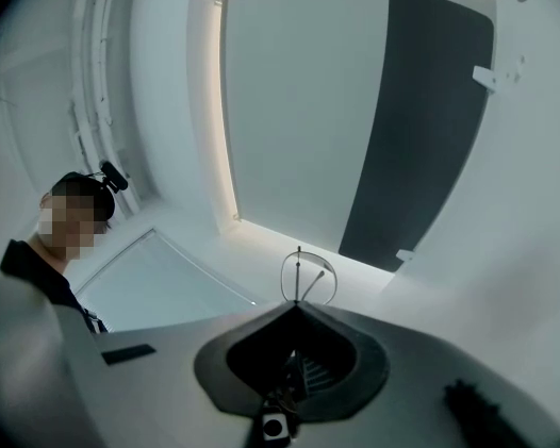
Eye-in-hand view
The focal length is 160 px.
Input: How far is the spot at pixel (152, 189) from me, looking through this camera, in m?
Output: 1.528m
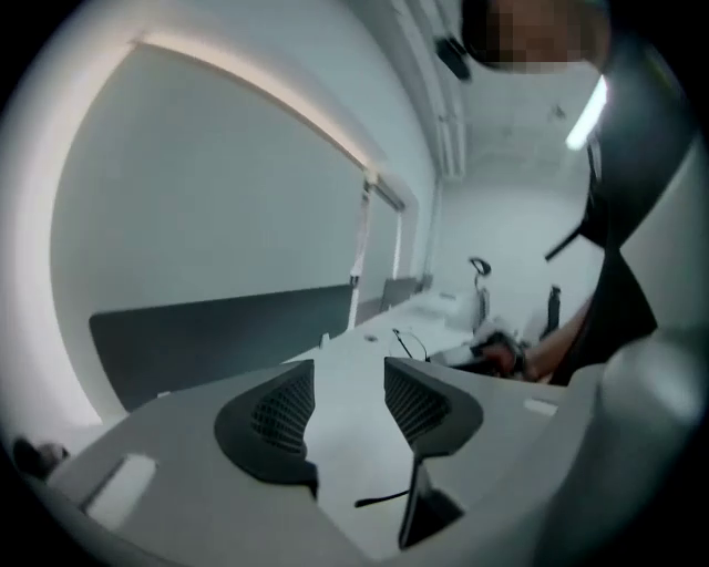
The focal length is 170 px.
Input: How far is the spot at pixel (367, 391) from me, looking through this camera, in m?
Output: 0.441m
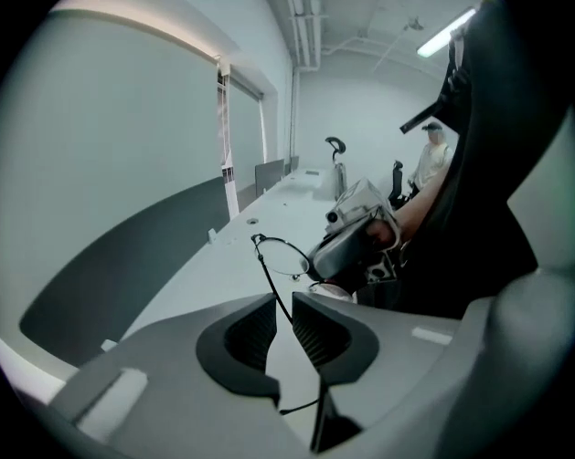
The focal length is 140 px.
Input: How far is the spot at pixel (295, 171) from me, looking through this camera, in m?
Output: 2.113m
